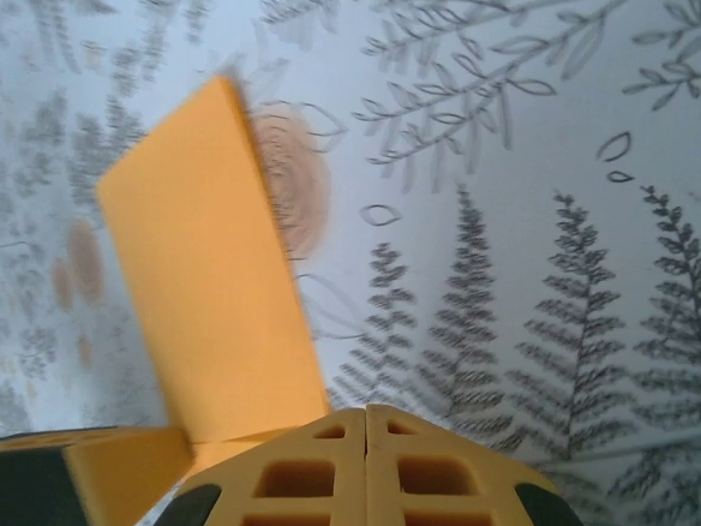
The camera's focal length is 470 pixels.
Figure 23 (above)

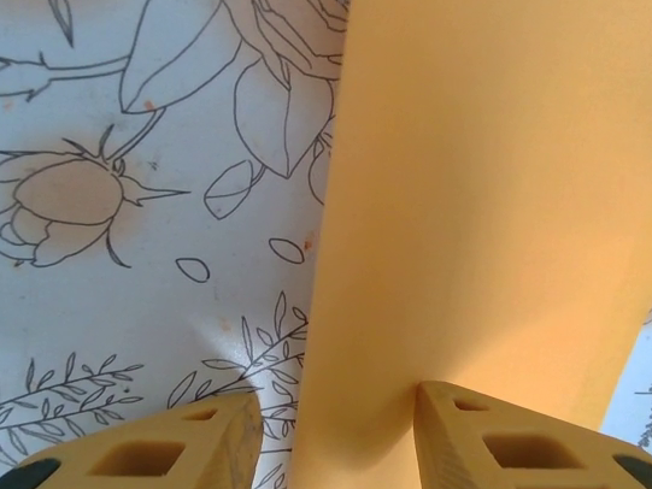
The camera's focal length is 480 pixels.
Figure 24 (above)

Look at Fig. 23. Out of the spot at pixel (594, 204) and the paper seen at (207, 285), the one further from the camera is the paper seen at (207, 285).
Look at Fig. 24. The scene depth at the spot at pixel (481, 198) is 9 cm.
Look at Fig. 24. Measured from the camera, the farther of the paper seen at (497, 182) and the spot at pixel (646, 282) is the spot at pixel (646, 282).
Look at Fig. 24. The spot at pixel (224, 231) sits 8 cm from the camera.
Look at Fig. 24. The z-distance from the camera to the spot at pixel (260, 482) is 10 cm.
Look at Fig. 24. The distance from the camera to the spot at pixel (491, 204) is 9 cm.
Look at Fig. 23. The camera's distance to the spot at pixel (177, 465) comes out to 17 cm.
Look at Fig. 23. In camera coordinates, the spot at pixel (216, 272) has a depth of 15 cm.
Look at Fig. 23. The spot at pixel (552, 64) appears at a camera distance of 7 cm.
